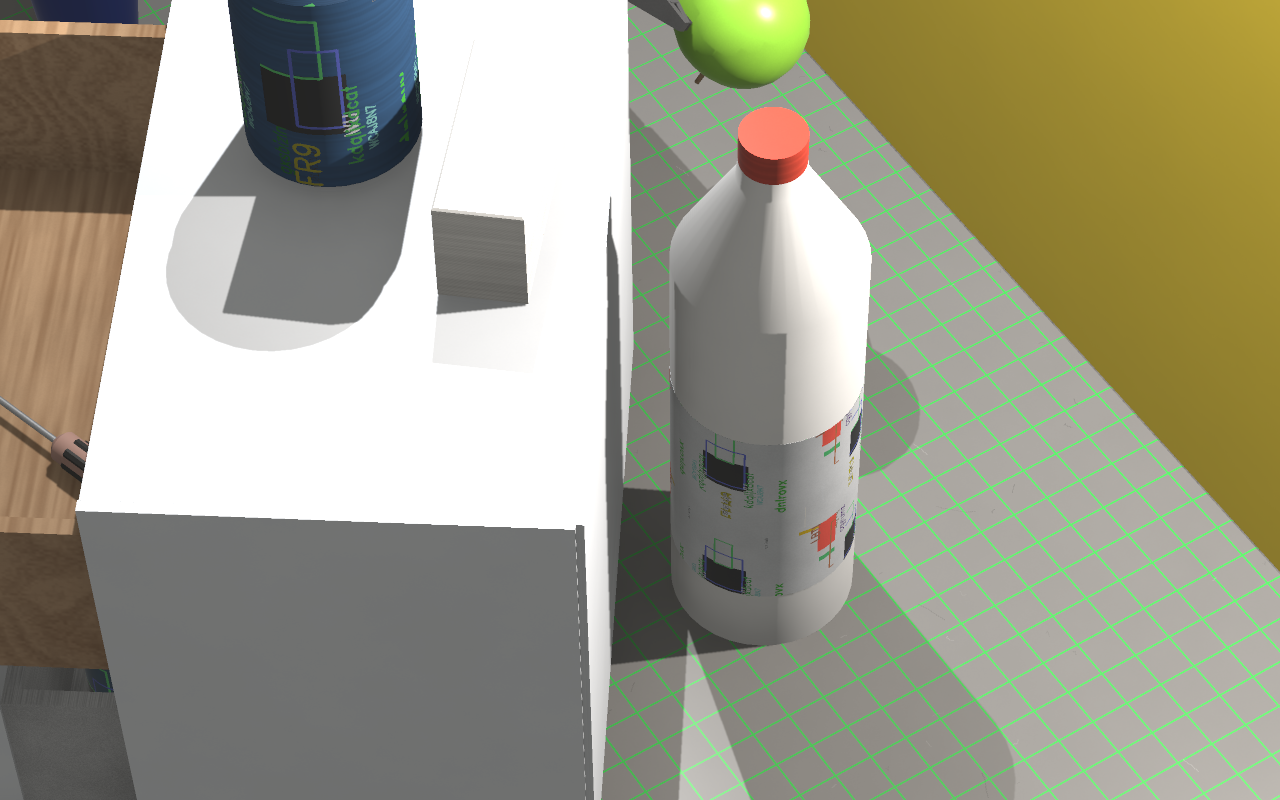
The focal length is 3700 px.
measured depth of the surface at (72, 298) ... 1.72 m.
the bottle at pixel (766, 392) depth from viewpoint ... 1.61 m.
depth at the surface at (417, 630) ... 1.54 m.
